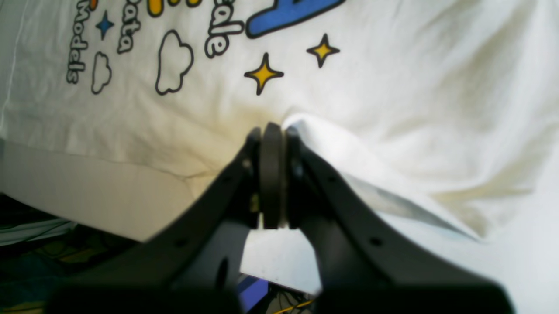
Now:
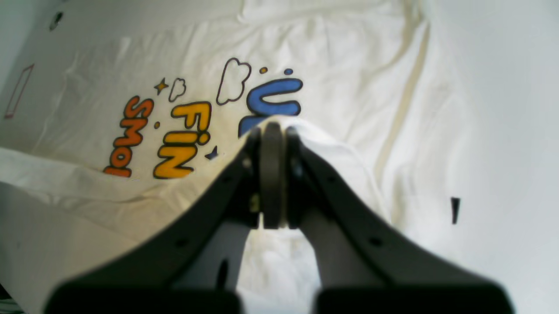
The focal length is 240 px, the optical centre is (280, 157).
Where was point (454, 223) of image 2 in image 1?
out of view
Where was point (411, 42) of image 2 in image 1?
out of view
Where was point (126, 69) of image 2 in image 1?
out of view
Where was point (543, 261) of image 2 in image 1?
out of view
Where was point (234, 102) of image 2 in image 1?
out of view
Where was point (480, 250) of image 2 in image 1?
out of view
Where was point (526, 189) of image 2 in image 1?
out of view
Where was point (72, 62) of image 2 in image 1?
out of view
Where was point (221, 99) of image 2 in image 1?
out of view
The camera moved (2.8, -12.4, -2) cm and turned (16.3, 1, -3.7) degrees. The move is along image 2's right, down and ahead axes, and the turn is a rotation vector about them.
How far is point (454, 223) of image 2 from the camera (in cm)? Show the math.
Match in image 1: out of view, so can't triangulate
Depth ≈ 14.1 cm
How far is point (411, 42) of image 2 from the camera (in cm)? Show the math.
Match in image 1: out of view, so can't triangulate
Depth ≈ 18.5 cm
